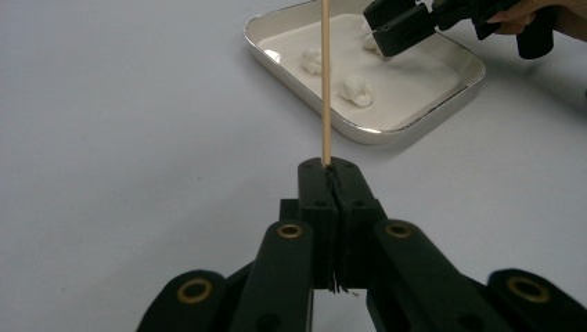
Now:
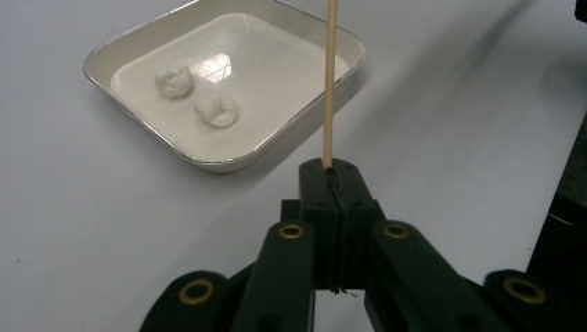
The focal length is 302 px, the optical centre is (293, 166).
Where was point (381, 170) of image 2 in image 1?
[497, 171]
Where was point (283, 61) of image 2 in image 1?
[405, 64]
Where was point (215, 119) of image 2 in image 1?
[357, 98]
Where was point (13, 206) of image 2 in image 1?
[188, 131]
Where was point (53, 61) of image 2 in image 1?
[204, 21]
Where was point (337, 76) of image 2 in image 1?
[453, 86]
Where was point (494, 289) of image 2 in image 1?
on the gripper
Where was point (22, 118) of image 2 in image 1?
[185, 62]
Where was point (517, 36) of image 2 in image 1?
out of view
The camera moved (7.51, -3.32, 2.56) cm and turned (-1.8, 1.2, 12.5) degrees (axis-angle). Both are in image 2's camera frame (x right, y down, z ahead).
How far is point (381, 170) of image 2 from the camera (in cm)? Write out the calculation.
In image 1: (497, 171)
Lens distortion: small
Without the rotation = (497, 171) rotated by (1.8, -1.2, -12.5) degrees = (484, 118)
Parallax in x = 484 - 381 = 103 px
Pixels from centre = 484 - 293 = 191 px
Depth = (focal length * move right - pixels from centre * move ahead) / parallax = (302 * 7.51 - 191 * 2.56) / 103 = (2268.02 - 488.96) / 103 = 1779.06 / 103 = 17.3 cm
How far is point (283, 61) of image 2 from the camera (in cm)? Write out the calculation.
In image 1: (405, 64)
Lens distortion: small
Without the rotation = (405, 64) rotated by (1.8, -1.2, -12.5) degrees = (373, 33)
Parallax in x = 373 - 283 = 90 px
Pixels from centre = 373 - 293 = 80 px
Depth = (focal length * move right - pixels from centre * move ahead) / parallax = (302 * 7.51 - 80 * 2.56) / 90 = (2268.02 - 204.8) / 90 = 2063.22 / 90 = 22.9 cm
